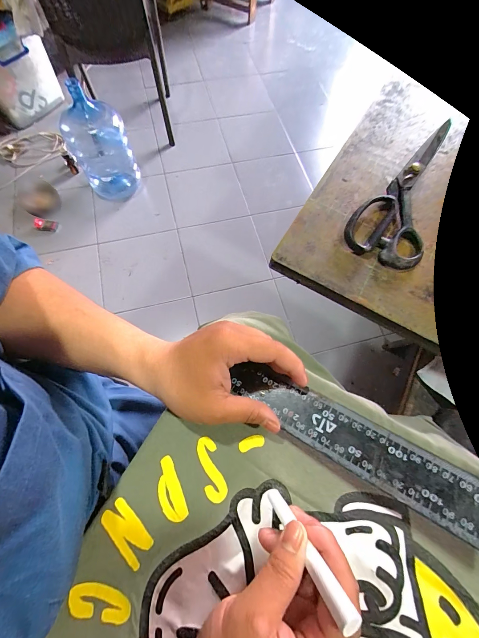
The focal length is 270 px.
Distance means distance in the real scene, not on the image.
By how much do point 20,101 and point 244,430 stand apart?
2.709 meters

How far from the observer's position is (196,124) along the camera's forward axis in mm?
1856

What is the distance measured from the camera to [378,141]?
1.210 ft

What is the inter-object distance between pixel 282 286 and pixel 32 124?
79.35 inches

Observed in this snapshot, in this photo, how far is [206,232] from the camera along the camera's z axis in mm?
1512

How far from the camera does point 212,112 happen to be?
191.9cm

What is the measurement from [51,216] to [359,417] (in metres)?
1.993

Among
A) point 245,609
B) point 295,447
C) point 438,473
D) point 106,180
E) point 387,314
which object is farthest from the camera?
point 106,180

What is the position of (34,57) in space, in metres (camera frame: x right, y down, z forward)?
(-1.240, -1.582, 1.650)

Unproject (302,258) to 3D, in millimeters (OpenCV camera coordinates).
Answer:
(67, -64, 289)

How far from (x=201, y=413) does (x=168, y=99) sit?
8.448 feet

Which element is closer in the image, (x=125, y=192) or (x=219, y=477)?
(x=219, y=477)

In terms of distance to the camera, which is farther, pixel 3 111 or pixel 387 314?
pixel 3 111

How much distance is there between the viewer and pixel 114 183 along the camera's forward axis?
1.537 m

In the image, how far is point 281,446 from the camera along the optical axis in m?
0.219

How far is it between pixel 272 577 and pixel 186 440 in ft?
0.335

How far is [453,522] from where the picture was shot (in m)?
0.167

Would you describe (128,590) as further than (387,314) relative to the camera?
No

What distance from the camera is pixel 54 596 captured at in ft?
0.517

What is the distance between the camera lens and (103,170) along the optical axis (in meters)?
1.492

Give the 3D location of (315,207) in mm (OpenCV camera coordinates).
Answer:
(89, -131, 320)

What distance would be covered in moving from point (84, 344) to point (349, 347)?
1261 millimetres

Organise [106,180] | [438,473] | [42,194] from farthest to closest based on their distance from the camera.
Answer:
[42,194] > [106,180] > [438,473]
